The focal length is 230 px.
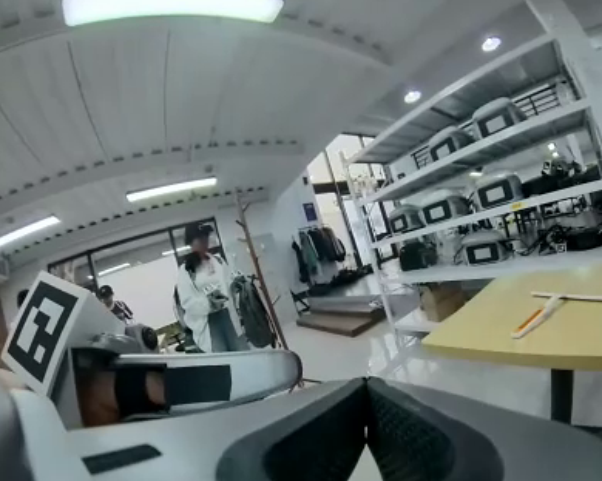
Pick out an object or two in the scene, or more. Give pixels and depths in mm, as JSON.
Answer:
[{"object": "squeegee", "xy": [551, 306], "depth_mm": 351}]

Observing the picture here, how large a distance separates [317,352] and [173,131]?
9.833 ft

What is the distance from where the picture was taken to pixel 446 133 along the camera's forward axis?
136.6cm

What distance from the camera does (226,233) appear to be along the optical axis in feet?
15.768

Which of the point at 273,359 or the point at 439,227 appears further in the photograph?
the point at 439,227

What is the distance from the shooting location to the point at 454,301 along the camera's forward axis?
5.619ft

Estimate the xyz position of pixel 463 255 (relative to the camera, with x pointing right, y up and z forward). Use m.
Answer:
(1.212, -0.094, 1.474)

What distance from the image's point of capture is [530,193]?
3.433 feet

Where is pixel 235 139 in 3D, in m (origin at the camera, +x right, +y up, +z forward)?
(-0.900, 1.324, 3.098)

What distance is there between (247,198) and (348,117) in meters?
2.876

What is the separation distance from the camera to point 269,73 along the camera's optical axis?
6.862 ft

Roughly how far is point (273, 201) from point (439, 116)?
413.2 centimetres

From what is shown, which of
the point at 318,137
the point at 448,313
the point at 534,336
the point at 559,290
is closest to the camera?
the point at 534,336

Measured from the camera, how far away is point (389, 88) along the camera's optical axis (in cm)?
220.2

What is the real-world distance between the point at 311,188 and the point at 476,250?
4.719 m

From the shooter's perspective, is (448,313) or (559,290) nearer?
(559,290)

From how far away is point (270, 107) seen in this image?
8.608ft

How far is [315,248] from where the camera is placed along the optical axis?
5.193 meters
